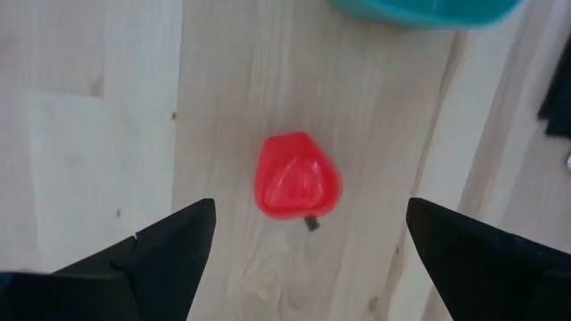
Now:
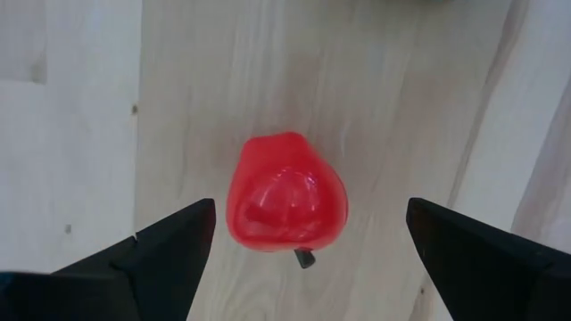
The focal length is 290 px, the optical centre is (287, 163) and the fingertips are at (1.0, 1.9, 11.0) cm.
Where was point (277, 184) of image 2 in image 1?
[291, 170]
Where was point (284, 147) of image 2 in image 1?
[295, 143]
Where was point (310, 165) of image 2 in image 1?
[315, 156]
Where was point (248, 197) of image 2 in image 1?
[270, 180]
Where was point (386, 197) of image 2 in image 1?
[369, 181]
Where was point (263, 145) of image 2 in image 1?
[279, 142]
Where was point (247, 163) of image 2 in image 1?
[267, 155]
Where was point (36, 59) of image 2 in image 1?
[95, 78]
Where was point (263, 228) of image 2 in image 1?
[282, 202]
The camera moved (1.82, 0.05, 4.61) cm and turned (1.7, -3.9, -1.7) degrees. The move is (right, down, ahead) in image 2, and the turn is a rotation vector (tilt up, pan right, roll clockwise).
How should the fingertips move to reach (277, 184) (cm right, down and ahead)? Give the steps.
Same point in image 1: (291, 170)
Lens distortion: small
Without the rotation = (291, 170) rotated by (-1.7, 3.9, 1.7) degrees = (310, 179)
Shift in x = 310 - 277 = 33 px
Pixels from centre = 310 - 287 = 23 px
Depth = (focal length × move right - pixels from centre × move ahead) / shift = (290 × 1.82 - 23 × 4.61) / 33 = (527.8 - 106.03) / 33 = 421.77 / 33 = 12.8 cm
Right of the camera = (x - centre x) × depth / focal length = (277 - 287) × 12.8 / 290 = -0.4 cm
Down from the camera = (y - centre y) × depth / focal length = (184 - 163) × 12.8 / 290 = 0.9 cm
From the fingertips = (right, down, depth) - fingertips = (-0.4, 0.9, 12.8) - (1.0, 1.9, 11.0) = (-1.4, -1.0, 1.8) cm
Would closing now pinch that exact spot? no
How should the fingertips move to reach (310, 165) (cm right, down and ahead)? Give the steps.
Same point in image 1: (315, 156)
Lens distortion: small
Without the rotation = (315, 156) rotated by (-1.7, 3.9, 1.7) degrees = (335, 166)
Shift in x = 335 - 310 = 25 px
Pixels from centre = 335 - 287 = 48 px
Depth = (focal length × move right - pixels from centre × move ahead) / shift = (290 × 1.82 - 48 × 4.61) / 25 = (527.8 - 221.28) / 25 = 306.52 / 25 = 12.3 cm
Right of the camera = (x - centre x) × depth / focal length = (310 - 287) × 12.3 / 290 = 1.0 cm
Down from the camera = (y - centre y) × depth / focal length = (165 - 163) × 12.3 / 290 = 0.1 cm
From the fingertips = (right, down, depth) - fingertips = (1.0, 0.1, 12.3) - (1.0, 1.9, 11.0) = (0.0, -1.8, 1.3) cm
Would closing now pinch that exact spot? no
